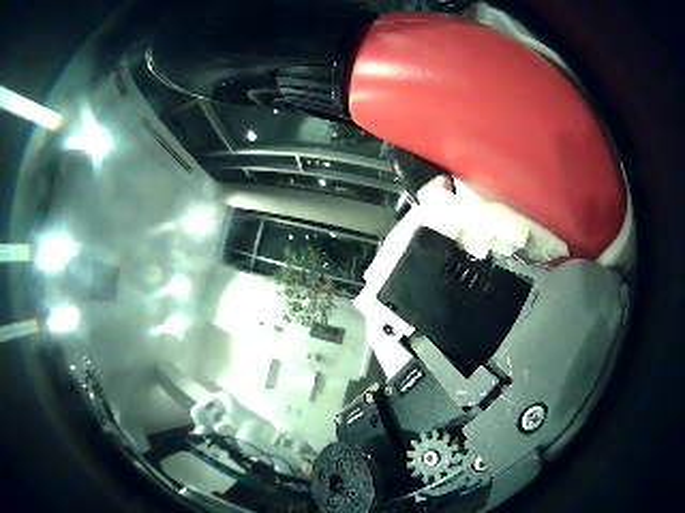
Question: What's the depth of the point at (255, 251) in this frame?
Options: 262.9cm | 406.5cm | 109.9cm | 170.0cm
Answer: 406.5cm

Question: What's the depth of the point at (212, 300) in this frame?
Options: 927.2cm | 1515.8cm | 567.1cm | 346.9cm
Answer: 346.9cm

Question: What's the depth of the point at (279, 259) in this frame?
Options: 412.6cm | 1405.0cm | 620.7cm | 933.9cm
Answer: 412.6cm

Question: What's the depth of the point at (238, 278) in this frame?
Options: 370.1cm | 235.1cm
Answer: 370.1cm

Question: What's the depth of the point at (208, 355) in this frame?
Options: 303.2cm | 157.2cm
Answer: 303.2cm

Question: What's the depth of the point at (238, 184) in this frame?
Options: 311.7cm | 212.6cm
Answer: 311.7cm

